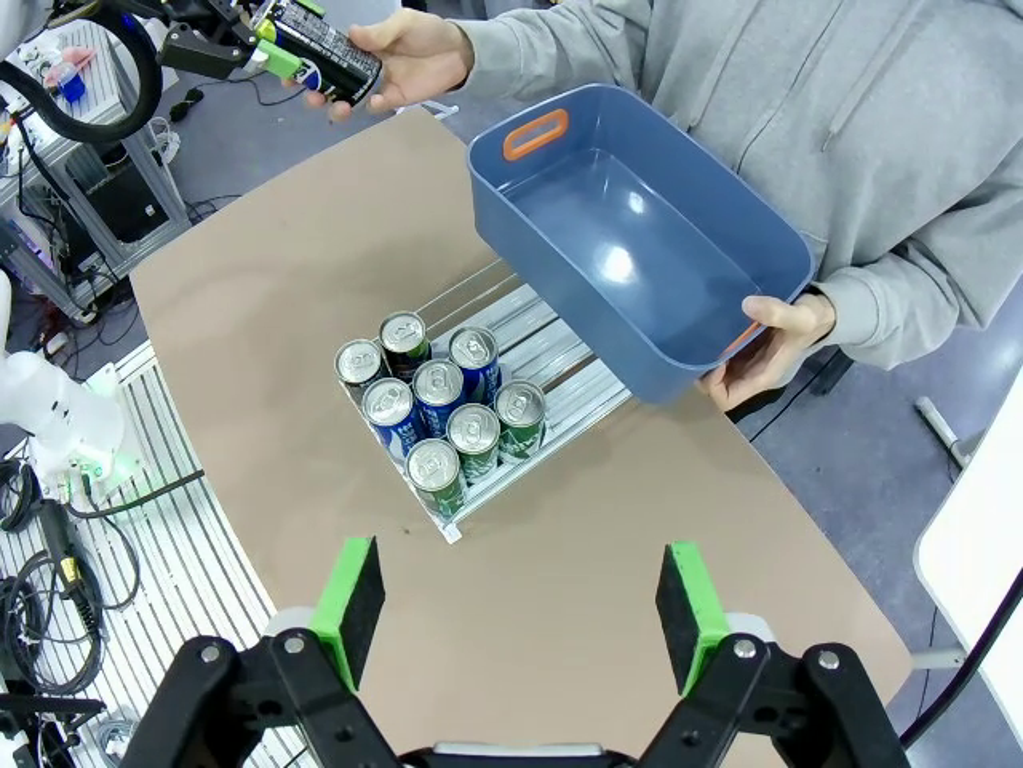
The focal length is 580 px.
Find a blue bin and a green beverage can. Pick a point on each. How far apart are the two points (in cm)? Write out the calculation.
Blue bin: pixel (636, 236), depth ≈ 53.8 cm
Green beverage can: pixel (520, 404), depth ≈ 56.6 cm
Difference in the image plane ≈ 19.9 cm
Depth difference = 56.6 − 53.8 = 2.8 cm
Total distance = √(difference in the image plane² + depth difference²) = √(19.9² + 2.8²) = 20.1 cm
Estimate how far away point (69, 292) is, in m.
1.596
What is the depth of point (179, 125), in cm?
216.6
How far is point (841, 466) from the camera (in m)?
1.620
